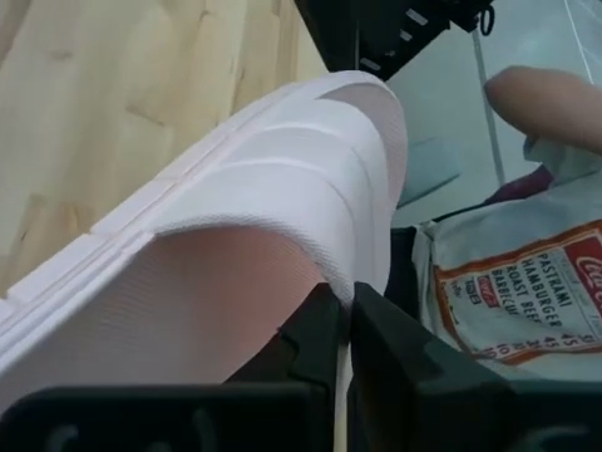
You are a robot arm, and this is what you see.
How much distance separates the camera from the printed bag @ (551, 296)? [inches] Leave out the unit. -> 23.0
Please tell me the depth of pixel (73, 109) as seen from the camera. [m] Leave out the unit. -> 0.326
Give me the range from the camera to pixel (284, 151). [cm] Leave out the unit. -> 12.8
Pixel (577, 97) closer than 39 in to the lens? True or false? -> True.
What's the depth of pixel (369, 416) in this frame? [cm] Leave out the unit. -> 7.9
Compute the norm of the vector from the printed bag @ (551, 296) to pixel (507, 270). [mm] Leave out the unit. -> 71
